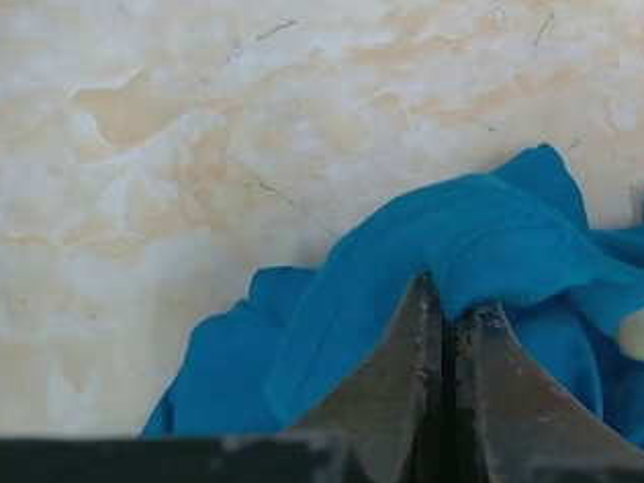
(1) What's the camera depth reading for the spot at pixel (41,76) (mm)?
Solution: 334
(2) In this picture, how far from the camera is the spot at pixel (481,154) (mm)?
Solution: 346
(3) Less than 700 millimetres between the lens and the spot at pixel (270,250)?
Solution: Yes.
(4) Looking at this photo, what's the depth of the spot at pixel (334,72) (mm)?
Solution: 345
